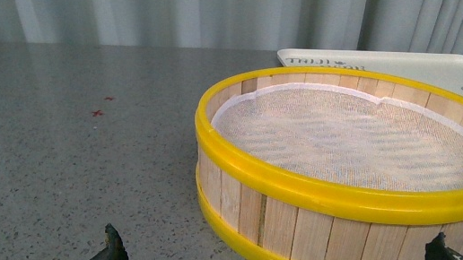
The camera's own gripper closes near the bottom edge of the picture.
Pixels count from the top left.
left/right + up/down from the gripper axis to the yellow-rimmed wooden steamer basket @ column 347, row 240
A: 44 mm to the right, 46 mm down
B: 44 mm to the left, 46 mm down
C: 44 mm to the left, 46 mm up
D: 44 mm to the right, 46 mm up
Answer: A: 44 mm to the right, 46 mm down
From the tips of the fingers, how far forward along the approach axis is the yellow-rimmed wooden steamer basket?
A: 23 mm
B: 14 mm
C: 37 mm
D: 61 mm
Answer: D: 61 mm
